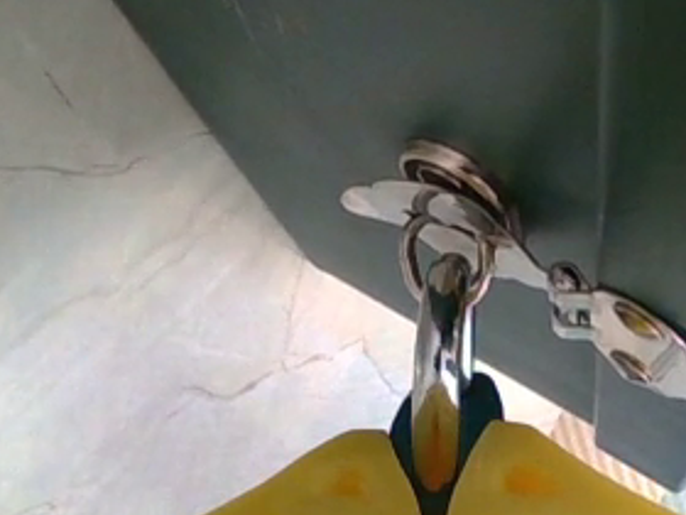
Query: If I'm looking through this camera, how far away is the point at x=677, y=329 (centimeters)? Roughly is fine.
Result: 9cm
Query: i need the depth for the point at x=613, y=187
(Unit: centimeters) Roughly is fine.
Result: 7cm
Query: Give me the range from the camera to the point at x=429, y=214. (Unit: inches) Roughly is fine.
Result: 4in
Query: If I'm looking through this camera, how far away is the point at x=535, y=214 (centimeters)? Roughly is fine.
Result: 8cm
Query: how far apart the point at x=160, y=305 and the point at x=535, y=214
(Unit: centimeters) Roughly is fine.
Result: 7cm
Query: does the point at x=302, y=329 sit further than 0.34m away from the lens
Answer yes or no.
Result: no
